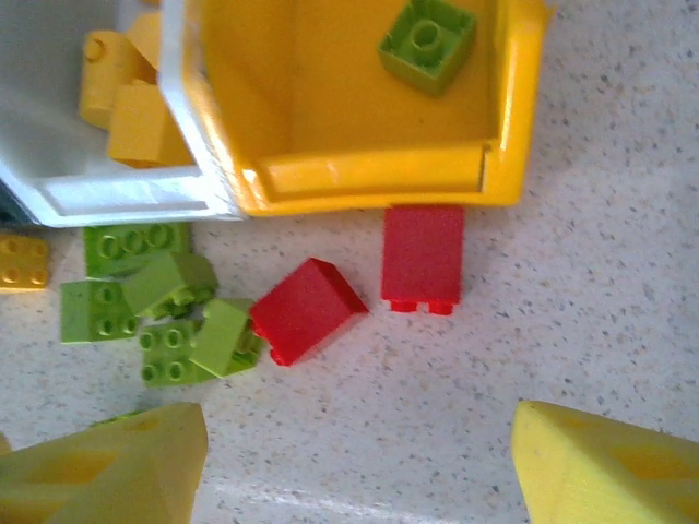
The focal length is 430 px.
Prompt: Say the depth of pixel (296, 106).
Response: 22.3 cm.

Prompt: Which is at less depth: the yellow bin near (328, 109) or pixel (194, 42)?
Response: Pixel (194, 42).

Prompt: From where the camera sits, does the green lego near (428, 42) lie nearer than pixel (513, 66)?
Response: No.

